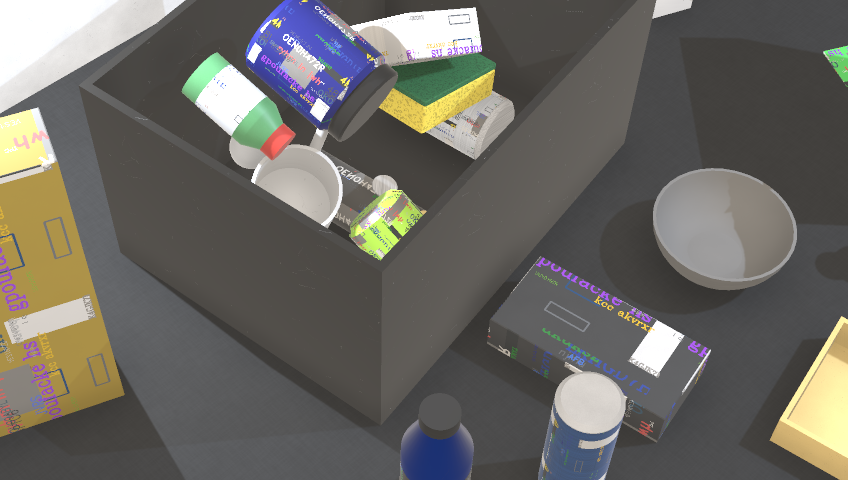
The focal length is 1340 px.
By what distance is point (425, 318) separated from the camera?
108.3 cm

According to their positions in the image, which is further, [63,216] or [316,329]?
[316,329]

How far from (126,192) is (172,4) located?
0.427 metres

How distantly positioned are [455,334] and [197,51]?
0.333 meters

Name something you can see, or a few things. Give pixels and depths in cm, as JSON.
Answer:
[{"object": "coin", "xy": [383, 184], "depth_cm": 120.8}]

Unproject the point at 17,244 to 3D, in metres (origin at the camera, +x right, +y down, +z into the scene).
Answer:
(-0.286, 0.003, 0.940)

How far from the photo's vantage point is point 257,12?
47.39 inches

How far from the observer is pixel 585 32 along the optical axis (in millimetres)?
1247

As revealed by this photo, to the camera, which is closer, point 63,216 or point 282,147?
point 63,216

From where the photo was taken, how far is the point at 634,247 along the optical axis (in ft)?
4.097

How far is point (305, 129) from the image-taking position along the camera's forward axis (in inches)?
52.05

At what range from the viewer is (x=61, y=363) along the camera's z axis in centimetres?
106.6

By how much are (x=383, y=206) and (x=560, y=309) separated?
178 millimetres

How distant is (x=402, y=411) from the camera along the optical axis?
1.135m

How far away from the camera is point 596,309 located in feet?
3.795

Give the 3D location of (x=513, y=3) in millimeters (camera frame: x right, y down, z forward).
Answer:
(86, -227, 1281)

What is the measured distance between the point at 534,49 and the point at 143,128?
0.436m

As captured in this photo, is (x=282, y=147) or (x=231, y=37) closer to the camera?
(x=282, y=147)
